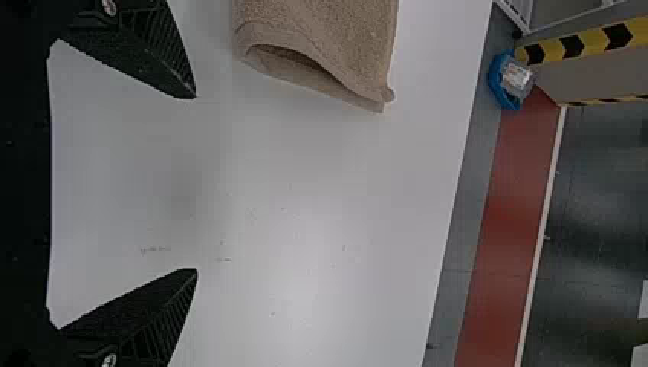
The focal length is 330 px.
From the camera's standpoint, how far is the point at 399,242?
14.00 inches

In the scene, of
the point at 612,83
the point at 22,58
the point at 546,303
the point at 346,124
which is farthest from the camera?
the point at 546,303

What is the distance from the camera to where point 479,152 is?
1894 mm

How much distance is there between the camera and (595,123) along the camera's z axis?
3068mm

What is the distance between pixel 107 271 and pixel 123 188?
2.01 inches

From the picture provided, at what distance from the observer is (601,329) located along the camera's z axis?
3649 mm

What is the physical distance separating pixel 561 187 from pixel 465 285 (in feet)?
4.820

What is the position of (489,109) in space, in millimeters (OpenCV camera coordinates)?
(944, -427, 1938)

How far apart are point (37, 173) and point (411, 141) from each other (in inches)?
12.45

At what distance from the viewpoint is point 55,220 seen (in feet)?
0.605

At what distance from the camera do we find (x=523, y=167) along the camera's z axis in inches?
88.35

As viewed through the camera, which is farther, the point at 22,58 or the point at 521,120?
the point at 521,120

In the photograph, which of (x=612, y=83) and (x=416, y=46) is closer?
(x=416, y=46)

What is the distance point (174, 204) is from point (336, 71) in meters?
0.151

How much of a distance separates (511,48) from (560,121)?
36.77 inches

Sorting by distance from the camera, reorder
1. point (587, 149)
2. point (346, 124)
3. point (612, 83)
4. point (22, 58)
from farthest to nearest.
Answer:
point (587, 149) > point (612, 83) > point (346, 124) > point (22, 58)

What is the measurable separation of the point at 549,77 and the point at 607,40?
0.440m

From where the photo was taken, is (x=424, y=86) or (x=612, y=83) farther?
(x=612, y=83)

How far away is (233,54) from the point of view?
0.236 m

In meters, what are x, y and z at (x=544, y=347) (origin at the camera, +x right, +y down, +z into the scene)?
(1.778, 1.365, 2.707)

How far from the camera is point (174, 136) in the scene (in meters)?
0.218

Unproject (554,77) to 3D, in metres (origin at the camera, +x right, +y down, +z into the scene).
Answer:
(1.460, -0.681, 2.133)

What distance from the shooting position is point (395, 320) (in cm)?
36.2
